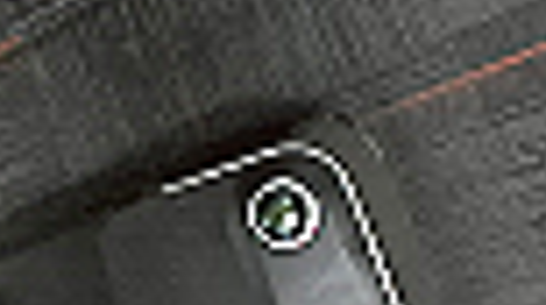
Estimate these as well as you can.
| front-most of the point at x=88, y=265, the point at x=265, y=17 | The point at x=88, y=265. |
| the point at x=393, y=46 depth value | 75.7 cm. |
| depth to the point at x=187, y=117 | 81.2 cm. |
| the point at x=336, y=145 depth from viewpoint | 55.1 cm. |
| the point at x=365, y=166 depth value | 56.3 cm. |
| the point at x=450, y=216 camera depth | 74.3 cm. |
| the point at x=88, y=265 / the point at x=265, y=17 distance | 38.2 cm. |
